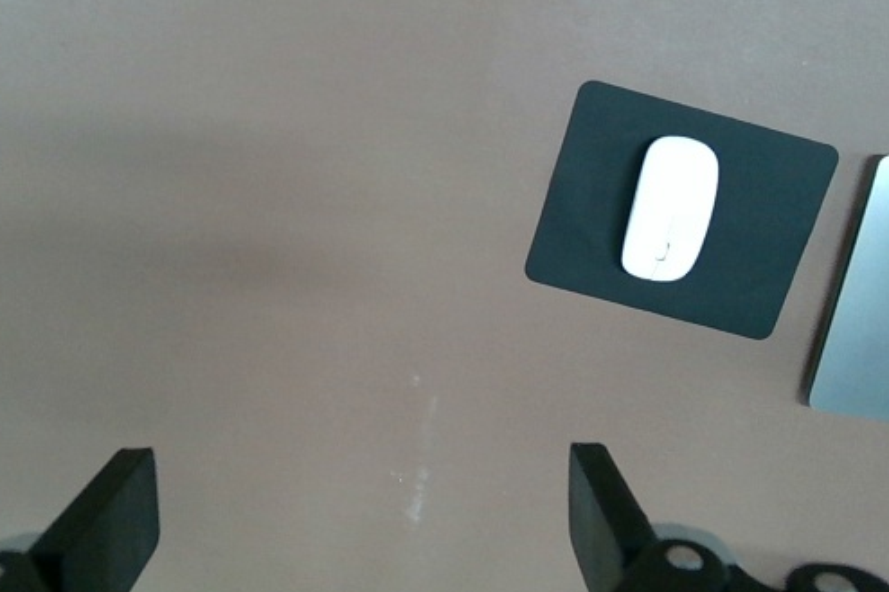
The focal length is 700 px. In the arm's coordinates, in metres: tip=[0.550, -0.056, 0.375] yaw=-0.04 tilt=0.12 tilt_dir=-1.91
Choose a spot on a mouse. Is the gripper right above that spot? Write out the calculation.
Mouse: at (670, 207)
Where the gripper would land: (415, 173)
Error right in the image ≈ 0.190 m
Error up in the image ≈ -0.024 m
Image right, in the arm's axes = (cos(yaw), sin(yaw)) = (cos(-0.04), sin(-0.04)) = (0.999, -0.040)
Image up, in the arm's axes = (-sin(yaw), cos(yaw)) = (0.040, 0.999)
Move = error right × image right + error up × image up = 0.190 × (0.999, -0.040) + (-0.024) × (0.040, 0.999) = (0.189, -0.032) m
Goal = tip + move = (0.550, -0.056) + (0.189, -0.032) = (0.739, -0.088) m
Length of the move = √(0.189² + (-0.032)²) = 0.192 m
Lined up (within 0.02 m)? 0.192 ≥ 0.02, so no
